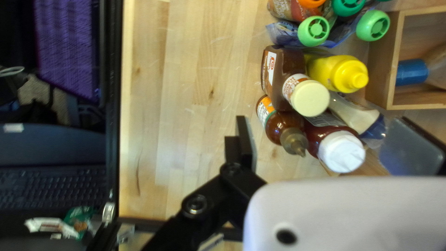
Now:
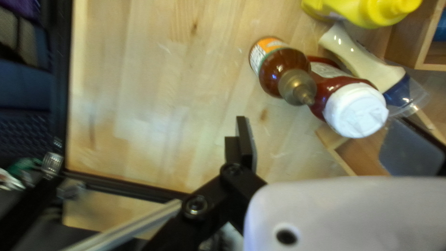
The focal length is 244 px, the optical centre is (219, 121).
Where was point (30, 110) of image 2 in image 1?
[78, 165]
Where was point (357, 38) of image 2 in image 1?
hidden
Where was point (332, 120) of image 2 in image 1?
[324, 161]
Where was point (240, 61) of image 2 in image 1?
[249, 113]
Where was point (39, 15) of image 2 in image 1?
[98, 99]
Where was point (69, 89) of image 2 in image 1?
[118, 150]
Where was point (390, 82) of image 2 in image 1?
[368, 123]
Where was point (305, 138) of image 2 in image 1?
[312, 168]
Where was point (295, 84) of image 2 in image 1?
[292, 140]
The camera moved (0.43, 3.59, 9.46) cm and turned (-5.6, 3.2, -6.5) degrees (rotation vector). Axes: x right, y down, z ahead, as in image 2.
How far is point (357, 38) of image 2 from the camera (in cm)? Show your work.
Same point in image 1: hidden, so can't triangulate
Estimated depth ~ 34.8 cm
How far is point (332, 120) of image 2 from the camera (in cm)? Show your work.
Same point in image 1: (324, 161)
Lens distortion: small
With the camera's turn undone = (324, 161) rotated by (5.6, -3.2, 6.5) degrees = (303, 147)
Shift in x = 303 - 332 = -29 px
Pixels from centre = 303 - 219 = 84 px
Depth = (focal length * move right - pixels from centre * move ahead) / shift = (244 * 0.43 - 84 * 9.46) / (-29) = (104.92 - 794.64) / (-29) = -689.72 / (-29) = 23.8 cm
